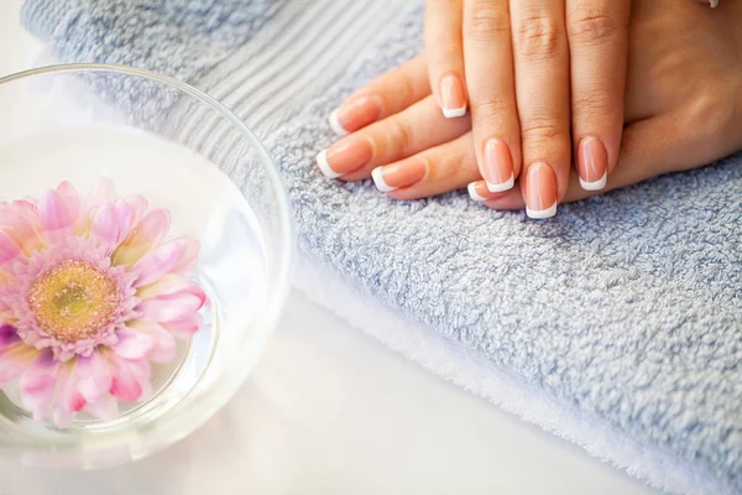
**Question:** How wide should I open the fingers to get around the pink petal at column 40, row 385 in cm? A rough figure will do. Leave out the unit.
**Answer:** 1

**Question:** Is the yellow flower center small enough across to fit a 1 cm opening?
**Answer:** No.

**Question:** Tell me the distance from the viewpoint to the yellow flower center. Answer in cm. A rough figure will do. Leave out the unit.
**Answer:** 32

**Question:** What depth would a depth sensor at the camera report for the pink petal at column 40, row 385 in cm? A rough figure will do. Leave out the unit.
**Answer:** 31

